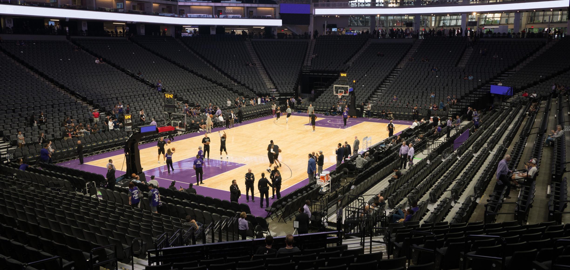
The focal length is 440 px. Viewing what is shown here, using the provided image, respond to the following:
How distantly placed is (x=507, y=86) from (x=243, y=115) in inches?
800

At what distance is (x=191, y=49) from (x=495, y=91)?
28.3 meters

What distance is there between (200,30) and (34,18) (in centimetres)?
1704

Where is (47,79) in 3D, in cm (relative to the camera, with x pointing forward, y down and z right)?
(2950, -374, -1608)

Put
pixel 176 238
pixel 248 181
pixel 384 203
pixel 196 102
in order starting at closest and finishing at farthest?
pixel 176 238
pixel 384 203
pixel 248 181
pixel 196 102

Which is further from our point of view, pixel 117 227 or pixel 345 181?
pixel 345 181

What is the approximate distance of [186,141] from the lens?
26016 mm

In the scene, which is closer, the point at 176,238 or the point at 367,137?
the point at 176,238

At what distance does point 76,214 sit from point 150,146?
1419 cm

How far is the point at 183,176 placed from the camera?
18.8 metres

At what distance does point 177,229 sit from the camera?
1095 centimetres

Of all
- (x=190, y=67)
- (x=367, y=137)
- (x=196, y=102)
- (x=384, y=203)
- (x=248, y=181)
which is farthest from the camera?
(x=190, y=67)

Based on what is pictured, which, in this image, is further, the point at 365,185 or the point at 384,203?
the point at 365,185

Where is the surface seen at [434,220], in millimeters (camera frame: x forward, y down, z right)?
(10289, 2018, 3528)

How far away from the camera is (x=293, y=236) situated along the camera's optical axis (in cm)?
898

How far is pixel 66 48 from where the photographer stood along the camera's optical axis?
3438 centimetres

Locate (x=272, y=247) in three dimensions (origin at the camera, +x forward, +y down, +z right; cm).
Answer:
(891, 228, -25)

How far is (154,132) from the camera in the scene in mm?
18000

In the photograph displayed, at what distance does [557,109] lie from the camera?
2367 cm

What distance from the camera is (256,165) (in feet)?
66.8

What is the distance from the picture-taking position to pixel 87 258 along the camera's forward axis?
25.6ft

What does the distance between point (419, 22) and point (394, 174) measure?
3502 centimetres

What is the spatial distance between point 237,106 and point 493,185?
23707mm
